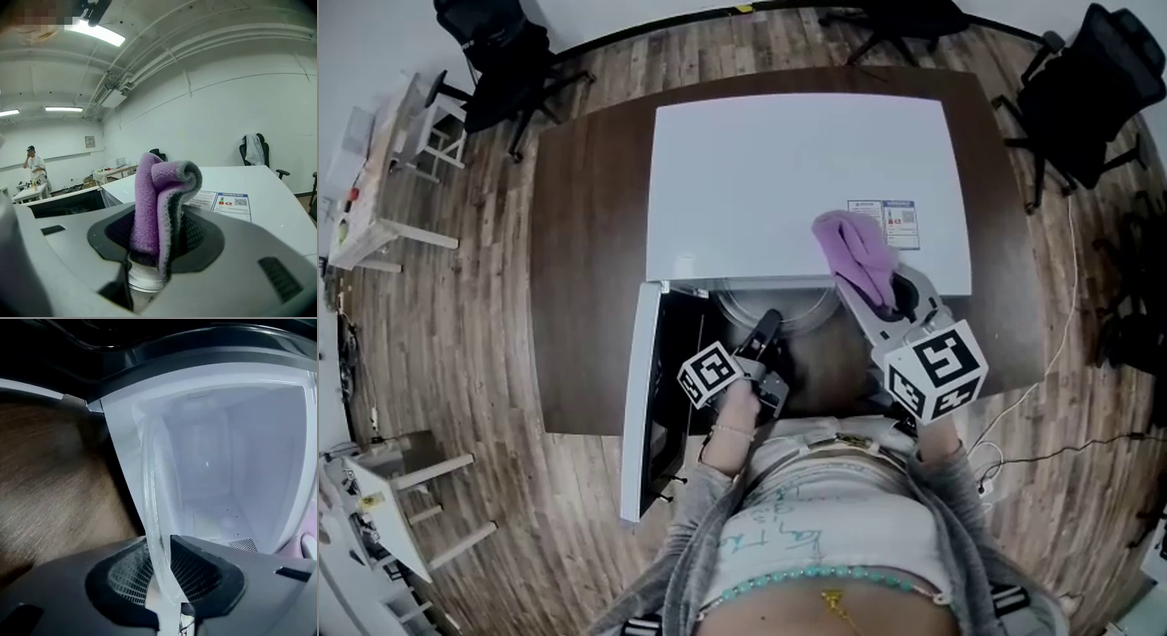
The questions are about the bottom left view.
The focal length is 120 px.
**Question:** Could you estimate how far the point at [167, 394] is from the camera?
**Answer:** ~9.1 cm

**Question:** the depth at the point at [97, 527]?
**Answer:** ~10.6 cm

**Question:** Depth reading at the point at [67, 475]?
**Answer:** ~8.3 cm

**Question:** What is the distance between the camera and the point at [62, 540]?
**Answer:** ~6.9 cm

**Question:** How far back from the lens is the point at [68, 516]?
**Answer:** ~7.9 cm

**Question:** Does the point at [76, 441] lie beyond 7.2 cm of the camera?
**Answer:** yep

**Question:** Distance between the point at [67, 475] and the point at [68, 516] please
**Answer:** ~3.3 cm

